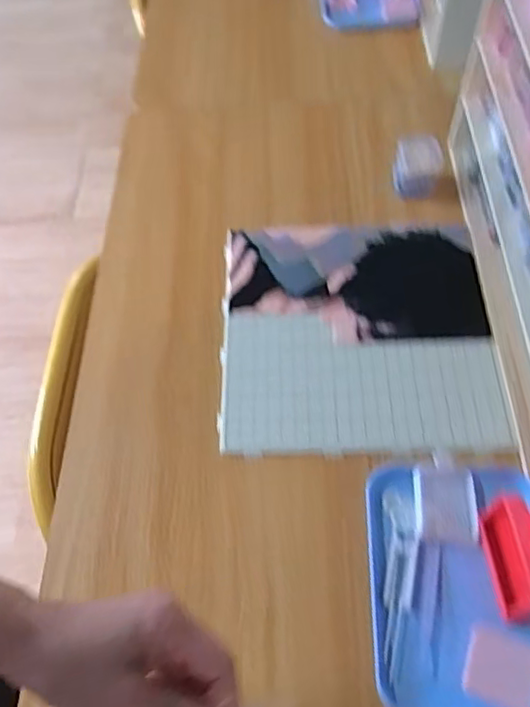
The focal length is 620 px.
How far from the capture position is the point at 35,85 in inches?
80.04

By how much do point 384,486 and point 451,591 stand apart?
98 mm

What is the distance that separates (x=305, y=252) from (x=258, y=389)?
0.175 m

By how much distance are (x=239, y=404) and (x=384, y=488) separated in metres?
0.162

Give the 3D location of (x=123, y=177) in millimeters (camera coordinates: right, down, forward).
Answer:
(-179, -223, 772)

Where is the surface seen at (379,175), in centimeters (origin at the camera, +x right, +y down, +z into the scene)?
(14.4, -22.4, 77.2)

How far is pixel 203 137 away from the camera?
30.40 inches

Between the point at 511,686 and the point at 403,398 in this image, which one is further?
the point at 403,398

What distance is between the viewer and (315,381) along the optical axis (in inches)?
24.65

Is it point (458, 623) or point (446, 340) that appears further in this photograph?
point (446, 340)

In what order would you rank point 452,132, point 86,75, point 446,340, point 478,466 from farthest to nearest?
point 86,75
point 452,132
point 446,340
point 478,466

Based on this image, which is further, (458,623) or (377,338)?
(377,338)

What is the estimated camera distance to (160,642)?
0.341 m

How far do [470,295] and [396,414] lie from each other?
6.43 inches

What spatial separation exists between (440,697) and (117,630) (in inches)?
10.75

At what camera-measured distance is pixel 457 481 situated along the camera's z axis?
0.560 meters

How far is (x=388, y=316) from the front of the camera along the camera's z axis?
0.655m

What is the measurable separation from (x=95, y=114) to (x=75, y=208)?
318 millimetres

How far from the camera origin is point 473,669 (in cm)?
48.8

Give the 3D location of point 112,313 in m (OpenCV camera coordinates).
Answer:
(-0.176, -0.046, 0.706)

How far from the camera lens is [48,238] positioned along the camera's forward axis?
1.722 metres

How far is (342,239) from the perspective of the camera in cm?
70.7

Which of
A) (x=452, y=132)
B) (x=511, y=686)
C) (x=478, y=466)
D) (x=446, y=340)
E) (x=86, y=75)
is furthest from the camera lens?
(x=86, y=75)
